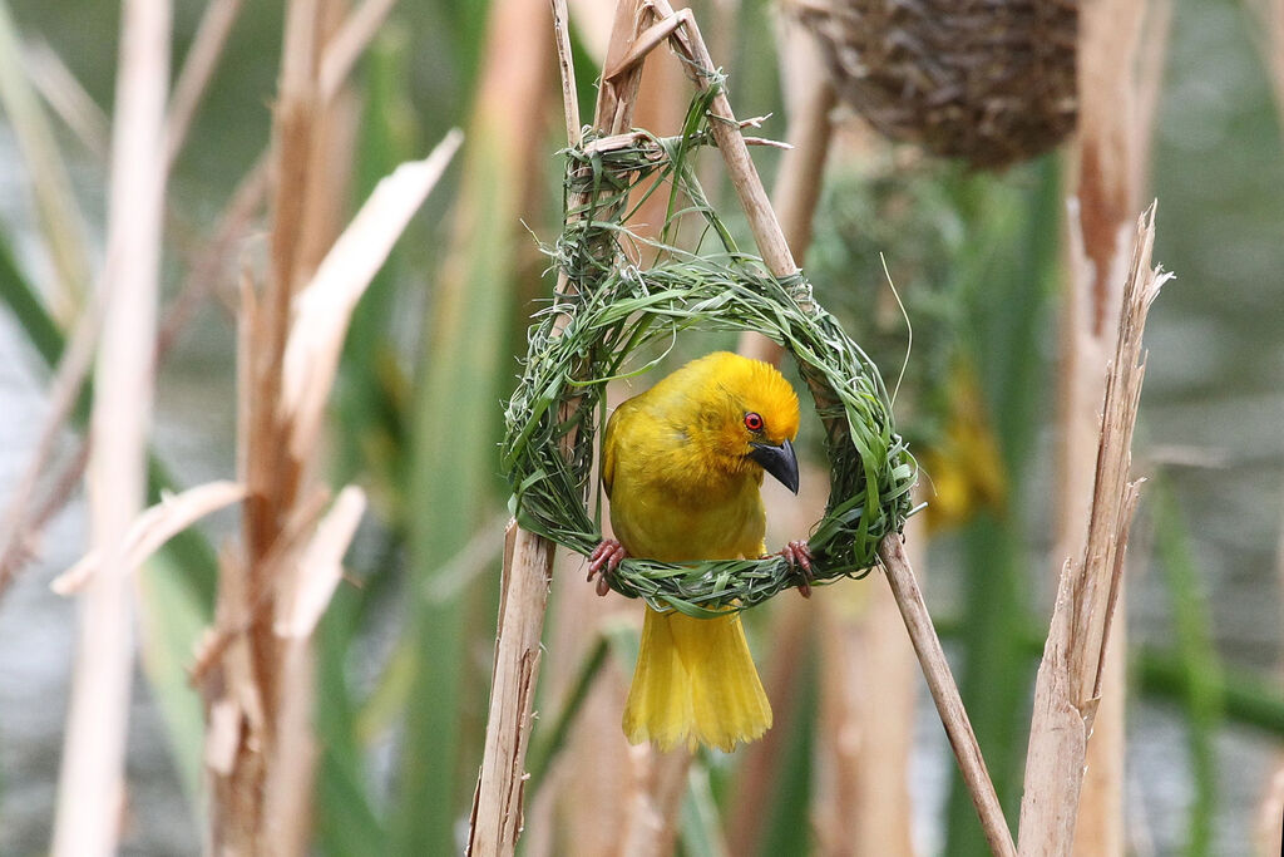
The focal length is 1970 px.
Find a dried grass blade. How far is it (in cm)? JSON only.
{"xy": [346, 289], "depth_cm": 56.7}
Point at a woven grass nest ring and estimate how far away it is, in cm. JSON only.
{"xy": [653, 319], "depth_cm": 53.5}
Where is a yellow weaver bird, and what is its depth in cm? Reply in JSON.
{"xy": [696, 518], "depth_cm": 61.8}
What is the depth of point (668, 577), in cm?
53.3
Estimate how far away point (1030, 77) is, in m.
0.725
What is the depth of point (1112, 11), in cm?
64.0
